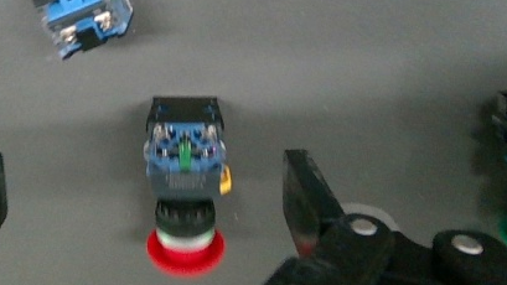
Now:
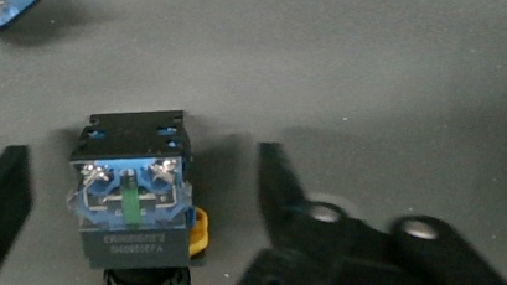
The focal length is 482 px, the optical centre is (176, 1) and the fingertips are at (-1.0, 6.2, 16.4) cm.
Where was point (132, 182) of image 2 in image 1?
[187, 140]
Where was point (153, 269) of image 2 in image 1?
[194, 200]
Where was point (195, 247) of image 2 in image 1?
[223, 187]
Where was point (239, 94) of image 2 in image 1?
[256, 87]
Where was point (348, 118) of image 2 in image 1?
[328, 106]
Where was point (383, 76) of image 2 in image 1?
[352, 80]
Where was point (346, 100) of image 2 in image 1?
[327, 95]
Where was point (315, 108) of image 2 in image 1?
[306, 98]
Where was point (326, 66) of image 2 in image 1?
[315, 71]
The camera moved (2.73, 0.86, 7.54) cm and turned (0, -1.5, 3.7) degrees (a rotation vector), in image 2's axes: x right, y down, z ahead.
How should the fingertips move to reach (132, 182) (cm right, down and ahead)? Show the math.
Match in image 1: (187, 140)
Lens distortion: small
Without the rotation = (187, 140) rotated by (0, 1.5, -3.7) degrees = (209, 139)
Disparity in x = 209 - 132 = 77 px
Pixels from centre = 209 - 176 = 33 px
Depth = (focal length × move right - pixels from centre × move ahead) / disparity = (482 × 2.73 - 33 × 7.54) / 77 = (1315.86 - 248.82) / 77 = 1067.04 / 77 = 13.9 cm
Right of the camera = (x - centre x) × depth / focal length = (132 - 176) × 13.9 / 482 = -1.3 cm
Down from the camera = (y - centre y) × depth / focal length = (182 - 1) × 13.9 / 482 = 5.2 cm
Offset = (right, down, depth) - fingertips = (-1.3, 5.2, 13.9) - (-1.0, 6.2, 16.4) = (-0.3, -1.0, -2.5) cm
If I closed now, would that point be between the fingertips? maybe
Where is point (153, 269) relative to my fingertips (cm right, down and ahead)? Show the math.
Match in image 1: (194, 200)
Lens distortion: small
Without the rotation = (194, 200) rotated by (0, 1.5, -3.7) degrees = (219, 198)
Disparity in y = 198 - 269 = -71 px
Pixels from centre = 198 - 1 = 197 px
Depth = (focal length × move down - pixels from centre × move ahead) / disparity = (482 × 0.86 - 197 × 7.54) / (-71) = (414.52 - 1485.38) / (-71) = -1070.86 / (-71) = 15.1 cm
Right of the camera = (x - centre x) × depth / focal length = (153 - 176) × 15.1 / 482 = -0.7 cm
Down from the camera = (y - centre y) × depth / focal length = (269 - 1) × 15.1 / 482 = 8.4 cm
Offset = (right, down, depth) - fingertips = (-0.7, 8.4, 15.1) - (-1.0, 6.2, 16.4) = (0.3, 2.2, -1.3) cm
If I closed now, would that point be between the fingertips? no
